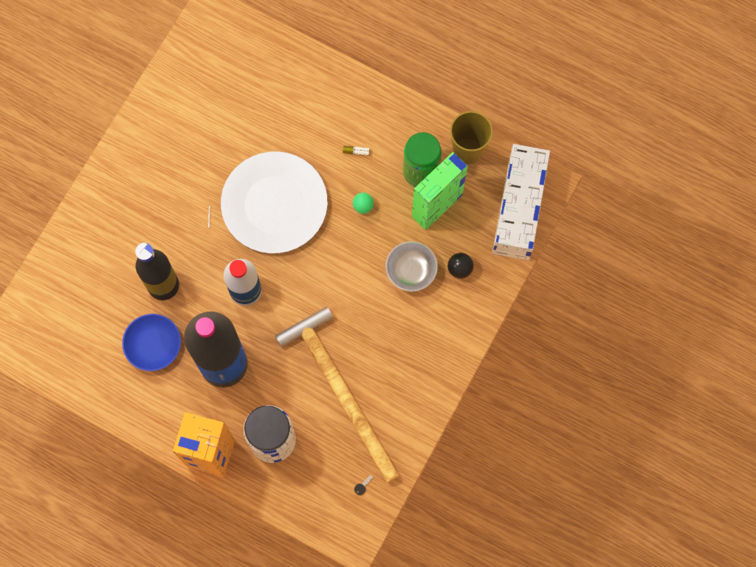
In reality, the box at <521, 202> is 0.2 feet wide.
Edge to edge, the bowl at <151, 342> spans 0.3 feet.
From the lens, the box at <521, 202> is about 8.9 feet away.
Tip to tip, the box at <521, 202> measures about 0.7 feet.
